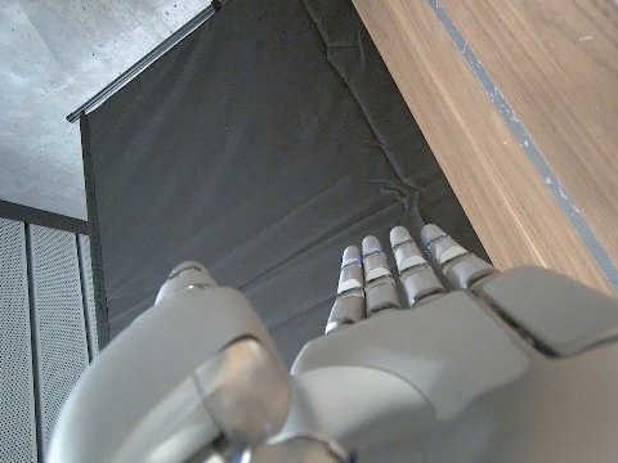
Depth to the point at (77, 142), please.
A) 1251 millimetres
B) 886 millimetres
A)

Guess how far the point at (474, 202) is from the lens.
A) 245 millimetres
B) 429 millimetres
B)

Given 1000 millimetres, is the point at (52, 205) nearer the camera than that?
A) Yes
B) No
B)

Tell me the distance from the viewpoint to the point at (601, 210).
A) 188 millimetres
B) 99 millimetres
A)

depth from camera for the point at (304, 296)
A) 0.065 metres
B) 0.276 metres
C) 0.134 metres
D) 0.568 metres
D)

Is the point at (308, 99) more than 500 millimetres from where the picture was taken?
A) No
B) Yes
B)

